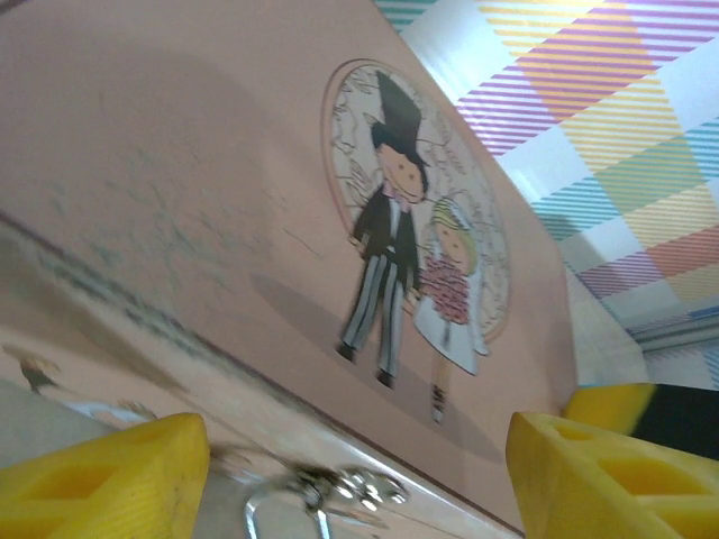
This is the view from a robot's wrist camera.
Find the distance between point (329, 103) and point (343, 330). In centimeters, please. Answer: Looks like 7.3 centimeters.
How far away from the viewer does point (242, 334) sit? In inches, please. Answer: 3.4 inches, roughly.
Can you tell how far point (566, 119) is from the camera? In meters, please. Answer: The depth is 0.434 meters.
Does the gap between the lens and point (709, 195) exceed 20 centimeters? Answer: yes
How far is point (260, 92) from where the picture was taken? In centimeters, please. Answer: It's 11.5 centimeters away.
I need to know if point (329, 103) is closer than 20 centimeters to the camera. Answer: yes
